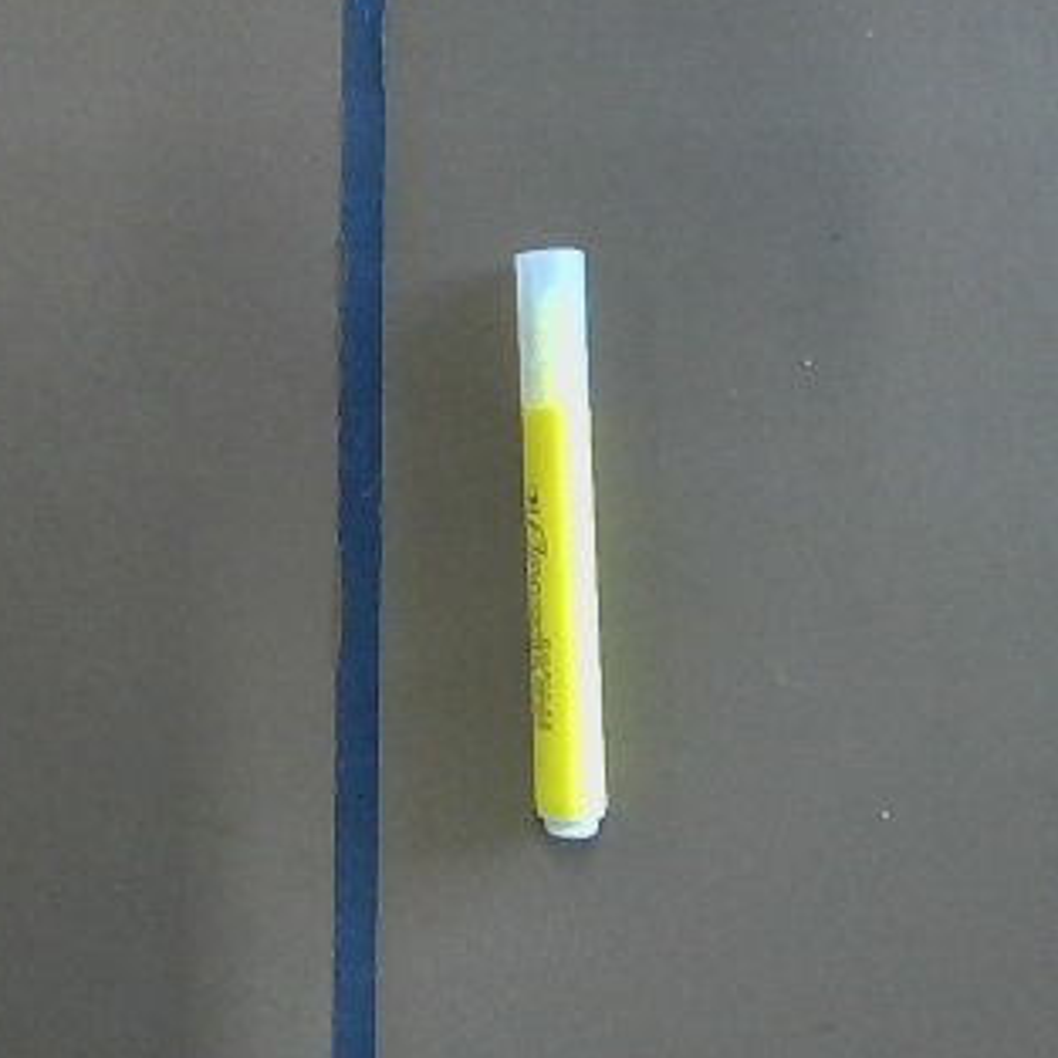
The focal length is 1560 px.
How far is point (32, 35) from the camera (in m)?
0.371
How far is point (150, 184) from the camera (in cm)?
36.9
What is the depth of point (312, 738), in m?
0.367
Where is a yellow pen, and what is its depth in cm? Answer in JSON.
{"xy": [552, 275], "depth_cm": 35.2}
